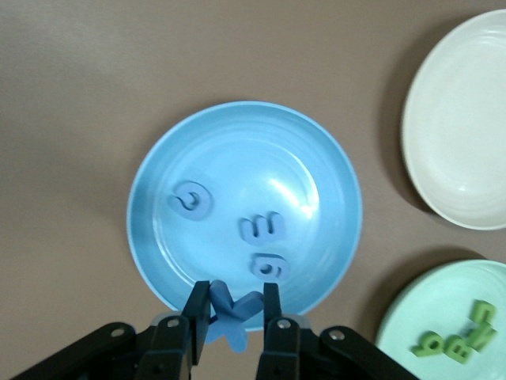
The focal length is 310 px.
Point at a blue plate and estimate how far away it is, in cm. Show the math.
Pixel: (245, 199)
Edges: (129, 202), (361, 210)
Size in pixels = √((361 - 129)² + (210 - 202)²) = 232 px
Actual size ≈ 19.4 cm
Distance = focal length × actual size / size in pixels = 310 × 19.4 / 232 = 25.9 cm
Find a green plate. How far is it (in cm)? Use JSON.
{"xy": [436, 304], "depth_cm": 32.5}
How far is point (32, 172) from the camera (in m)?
0.246
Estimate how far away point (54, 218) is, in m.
0.255
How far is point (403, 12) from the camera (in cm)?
27.6
